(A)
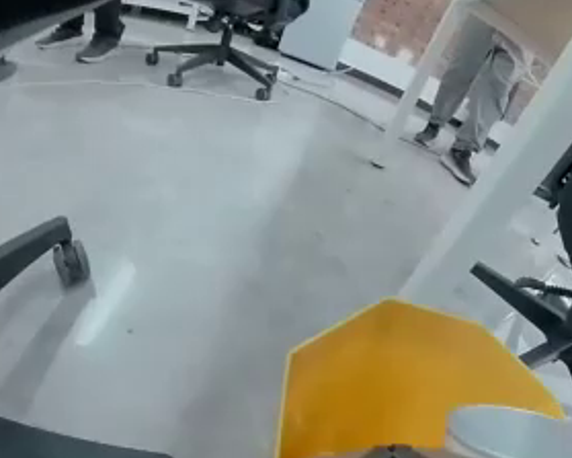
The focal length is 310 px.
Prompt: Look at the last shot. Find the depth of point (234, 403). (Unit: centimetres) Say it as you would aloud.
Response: thirty-nine centimetres

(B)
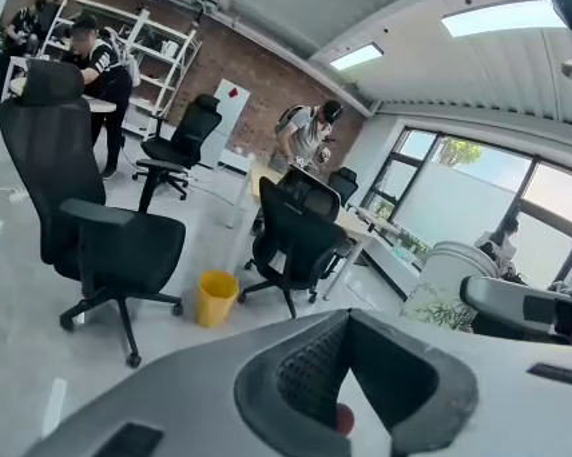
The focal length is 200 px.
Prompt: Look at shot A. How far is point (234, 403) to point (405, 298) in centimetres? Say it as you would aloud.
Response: thirty centimetres

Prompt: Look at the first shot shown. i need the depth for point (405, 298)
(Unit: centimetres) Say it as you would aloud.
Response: forty-six centimetres

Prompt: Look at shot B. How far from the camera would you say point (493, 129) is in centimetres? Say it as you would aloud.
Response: one hundred fifty-one centimetres

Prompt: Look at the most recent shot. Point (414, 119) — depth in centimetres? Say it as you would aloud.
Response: two hundred eighty-eight centimetres

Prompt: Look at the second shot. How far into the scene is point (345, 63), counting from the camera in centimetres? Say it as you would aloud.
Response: two hundred thirty-six centimetres

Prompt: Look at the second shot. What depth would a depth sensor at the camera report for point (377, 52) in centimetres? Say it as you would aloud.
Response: one hundred sixty-seven centimetres

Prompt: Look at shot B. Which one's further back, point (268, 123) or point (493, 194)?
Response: point (268, 123)

